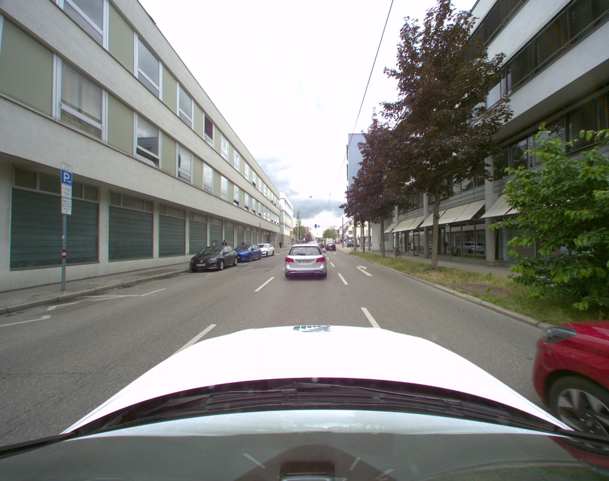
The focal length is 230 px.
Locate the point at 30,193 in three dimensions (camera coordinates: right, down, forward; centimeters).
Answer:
(-961, -157, 787)

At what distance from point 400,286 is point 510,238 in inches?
148

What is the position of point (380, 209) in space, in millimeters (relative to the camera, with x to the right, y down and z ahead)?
(5716, -2334, 18039)

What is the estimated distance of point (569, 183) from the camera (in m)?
3.76

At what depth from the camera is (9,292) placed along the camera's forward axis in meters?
6.90

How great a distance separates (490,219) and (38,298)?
19.0 metres

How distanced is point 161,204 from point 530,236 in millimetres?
17112

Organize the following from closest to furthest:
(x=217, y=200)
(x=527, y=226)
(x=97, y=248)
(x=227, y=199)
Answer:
1. (x=527, y=226)
2. (x=97, y=248)
3. (x=217, y=200)
4. (x=227, y=199)

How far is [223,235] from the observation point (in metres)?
23.9

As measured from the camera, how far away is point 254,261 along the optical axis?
746 inches

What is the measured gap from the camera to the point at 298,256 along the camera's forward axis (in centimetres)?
910

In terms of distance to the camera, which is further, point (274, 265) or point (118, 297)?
point (274, 265)

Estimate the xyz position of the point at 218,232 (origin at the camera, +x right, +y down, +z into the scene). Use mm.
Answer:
(-9068, -649, 22852)

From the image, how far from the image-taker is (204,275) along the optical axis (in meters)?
11.2

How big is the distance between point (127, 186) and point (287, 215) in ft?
199

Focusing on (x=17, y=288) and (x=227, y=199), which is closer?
(x=17, y=288)

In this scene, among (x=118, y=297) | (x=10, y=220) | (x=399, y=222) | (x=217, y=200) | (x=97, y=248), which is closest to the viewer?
(x=118, y=297)

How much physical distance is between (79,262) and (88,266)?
34 cm

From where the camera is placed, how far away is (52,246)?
8472mm

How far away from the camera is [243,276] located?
10373 mm

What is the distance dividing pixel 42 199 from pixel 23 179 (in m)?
0.80

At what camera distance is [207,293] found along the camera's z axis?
704cm

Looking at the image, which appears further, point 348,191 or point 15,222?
point 348,191
